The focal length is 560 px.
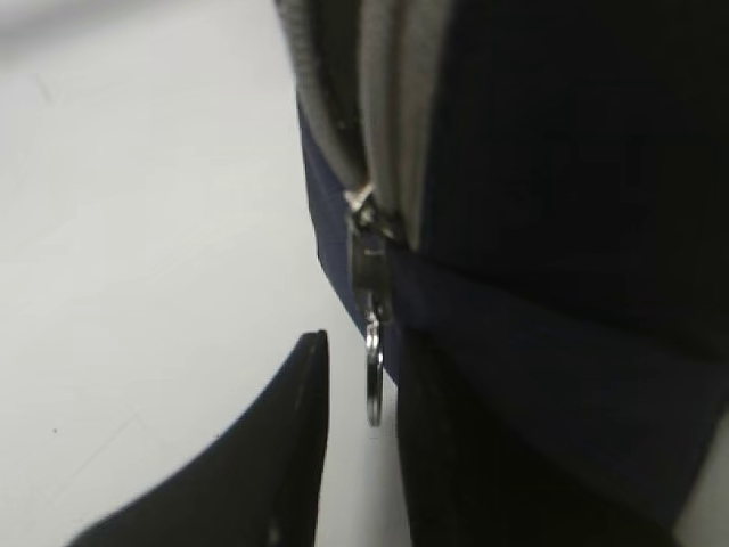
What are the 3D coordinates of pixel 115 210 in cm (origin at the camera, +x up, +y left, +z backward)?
(1.9, 11.3, -25.3)

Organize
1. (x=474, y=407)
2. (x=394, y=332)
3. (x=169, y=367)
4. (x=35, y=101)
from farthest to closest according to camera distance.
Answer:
1. (x=35, y=101)
2. (x=169, y=367)
3. (x=394, y=332)
4. (x=474, y=407)

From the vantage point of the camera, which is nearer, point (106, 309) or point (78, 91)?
point (106, 309)

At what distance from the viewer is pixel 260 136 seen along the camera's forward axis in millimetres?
275

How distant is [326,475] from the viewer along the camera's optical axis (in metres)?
0.167

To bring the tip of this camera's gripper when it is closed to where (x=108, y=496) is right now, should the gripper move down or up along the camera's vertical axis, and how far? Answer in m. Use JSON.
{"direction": "down", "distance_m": 0.048}

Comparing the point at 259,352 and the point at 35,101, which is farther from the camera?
the point at 35,101

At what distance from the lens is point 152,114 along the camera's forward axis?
11.65 inches

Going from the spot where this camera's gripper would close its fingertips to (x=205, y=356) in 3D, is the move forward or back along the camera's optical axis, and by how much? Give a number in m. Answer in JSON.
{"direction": "forward", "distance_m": 0.077}

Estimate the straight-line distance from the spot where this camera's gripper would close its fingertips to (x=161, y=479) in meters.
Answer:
0.090

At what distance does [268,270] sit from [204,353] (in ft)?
0.134

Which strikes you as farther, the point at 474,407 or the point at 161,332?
the point at 161,332

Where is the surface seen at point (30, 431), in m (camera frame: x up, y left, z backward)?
(-0.059, 0.111, -0.186)

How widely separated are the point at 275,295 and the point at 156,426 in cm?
6.0

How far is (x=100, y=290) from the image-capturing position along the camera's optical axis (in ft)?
0.732

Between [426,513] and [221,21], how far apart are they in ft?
1.135

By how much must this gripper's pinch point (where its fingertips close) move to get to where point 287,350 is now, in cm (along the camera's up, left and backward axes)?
(-0.9, 2.7, -7.5)

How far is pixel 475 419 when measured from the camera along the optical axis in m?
0.083

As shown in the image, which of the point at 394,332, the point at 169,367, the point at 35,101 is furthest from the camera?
the point at 35,101

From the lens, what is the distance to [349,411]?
179mm

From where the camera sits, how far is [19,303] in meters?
0.222

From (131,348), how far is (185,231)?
0.057 meters

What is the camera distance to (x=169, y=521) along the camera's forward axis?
59mm

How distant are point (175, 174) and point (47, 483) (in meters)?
0.140

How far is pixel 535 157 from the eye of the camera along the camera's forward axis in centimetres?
6.3

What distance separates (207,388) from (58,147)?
0.173 m

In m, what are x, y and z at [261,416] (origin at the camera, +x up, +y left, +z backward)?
(-0.025, 0.016, -0.084)
